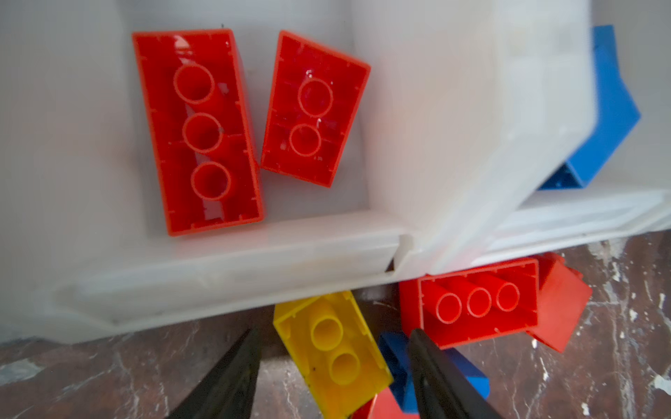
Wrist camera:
Q1. State whether the blue lego at pixel (611,112) appears left or right of the gripper.
A1. right

Q2. Compute the displacement from the fingertips to the red lego at pixel (320,79) in the end-effector frame. Use inches.
A2. left by 0.2, then up by 3.5, then forward by 1.3

Q3. Tell me how much farther the gripper must advance to line up with the blue lego at pixel (611,112). Use inches.
A3. 1.1

